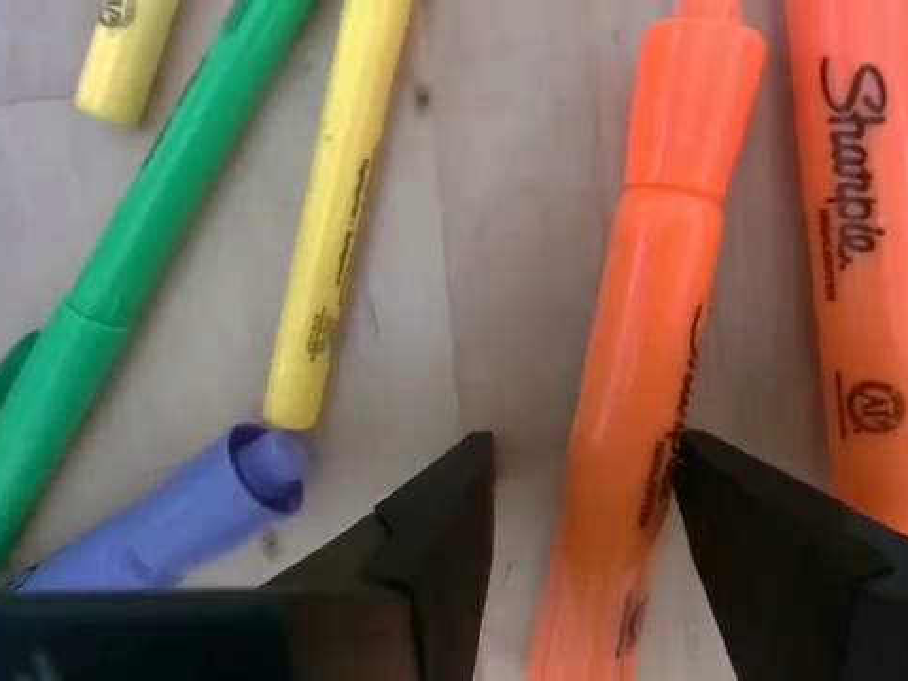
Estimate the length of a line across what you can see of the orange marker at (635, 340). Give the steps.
Actual size ≈ 1.5 cm
Edges: (590, 332), (696, 352)
Apparent size = √((696 - 590)² + (352 - 332)²) = 108 px
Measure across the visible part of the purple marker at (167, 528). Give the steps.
Actual size ≈ 1.4 cm
Edges: (146, 498), (194, 568)
Apparent size = √((194 - 146)² + (568 - 498)²) = 85 px
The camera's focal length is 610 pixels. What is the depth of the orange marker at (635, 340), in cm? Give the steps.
Depth = focal length × actual size / apparent size = 610 × 1.5 / 108 = 8.5 cm
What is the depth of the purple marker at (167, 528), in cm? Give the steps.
Depth = focal length × actual size / apparent size = 610 × 1.4 / 85 = 10.0 cm
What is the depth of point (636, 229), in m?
0.081
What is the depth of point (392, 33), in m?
0.086
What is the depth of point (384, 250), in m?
0.092
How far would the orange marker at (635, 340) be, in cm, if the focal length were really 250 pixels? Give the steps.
Depth = focal length × actual size / apparent size = 250 × 1.5 / 108 = 3.5 cm
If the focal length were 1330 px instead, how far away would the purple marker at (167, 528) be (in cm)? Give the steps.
Depth = focal length × actual size / apparent size = 1330 × 1.4 / 85 = 21.9 cm
